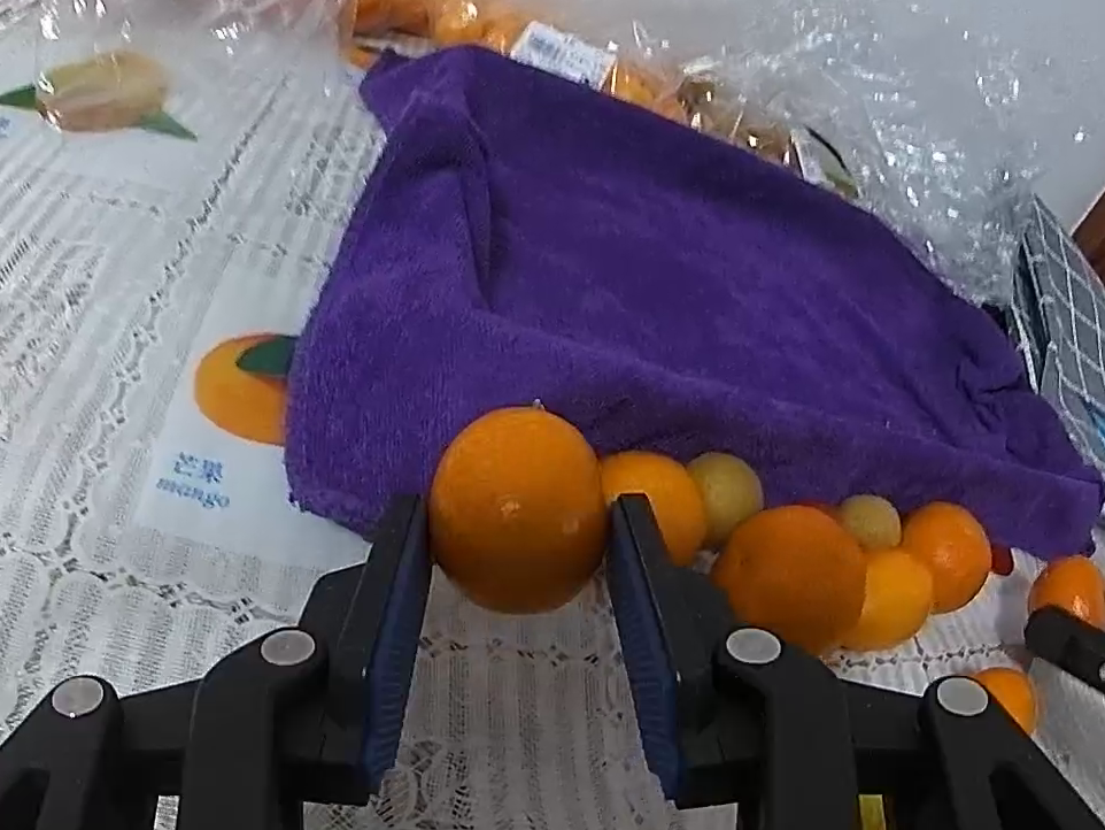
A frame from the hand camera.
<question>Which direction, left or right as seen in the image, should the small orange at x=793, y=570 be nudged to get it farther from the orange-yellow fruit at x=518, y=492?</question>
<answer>Right</answer>
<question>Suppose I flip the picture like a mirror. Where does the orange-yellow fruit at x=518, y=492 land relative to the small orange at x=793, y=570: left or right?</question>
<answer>Right</answer>
